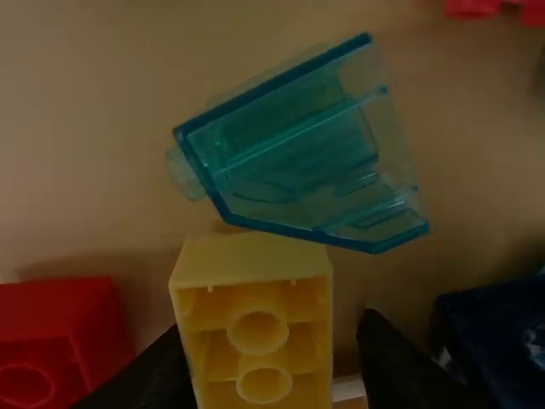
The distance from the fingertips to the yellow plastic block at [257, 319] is 2.4 centimeters.
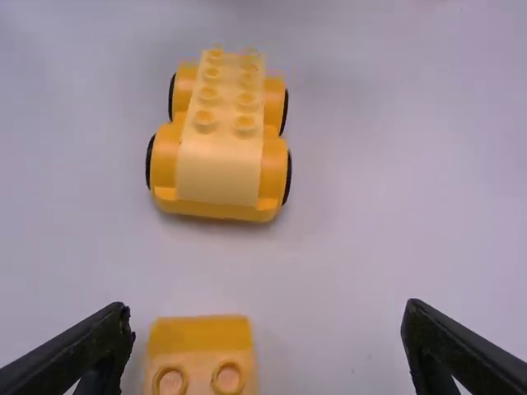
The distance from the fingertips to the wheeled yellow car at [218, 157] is 6.1 centimeters.
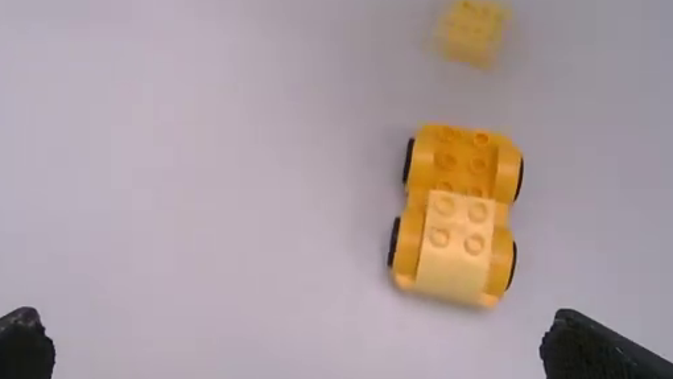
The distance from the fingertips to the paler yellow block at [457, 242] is 16.5 centimeters.
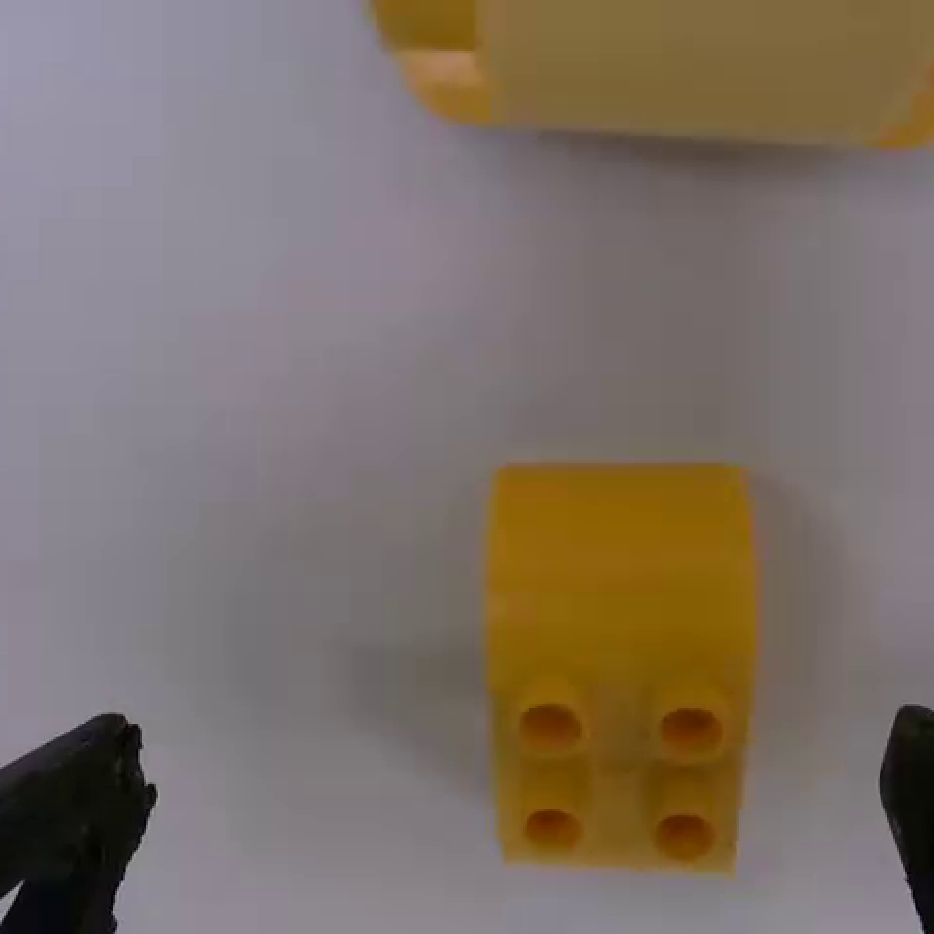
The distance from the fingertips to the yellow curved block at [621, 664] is 2.1 centimeters.
